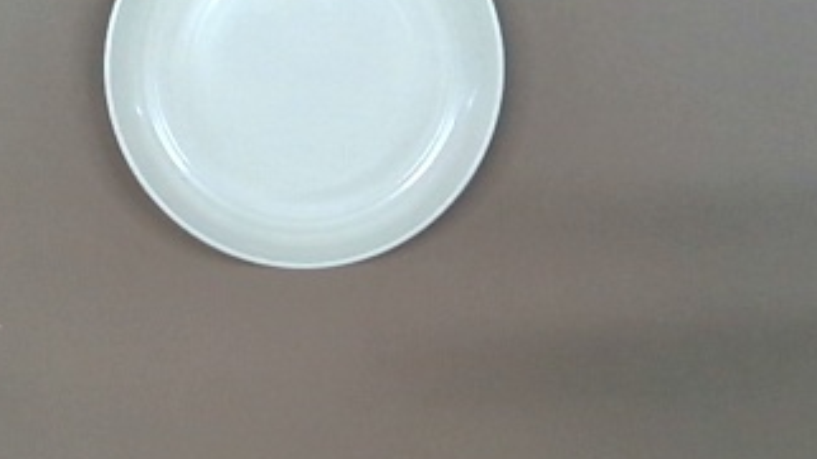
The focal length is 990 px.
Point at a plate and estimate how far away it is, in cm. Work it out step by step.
Location: (305, 64)
Edges: (105, 68), (503, 68)
Apparent span = 503 − 105 = 398 px
Real span ≈ 19.8 cm
Distance = focal length × real span ÷ apparent span = 990 × 19.8 ÷ 398 = 49.3 cm
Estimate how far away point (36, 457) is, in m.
0.555
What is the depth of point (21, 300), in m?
0.536
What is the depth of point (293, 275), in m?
0.532
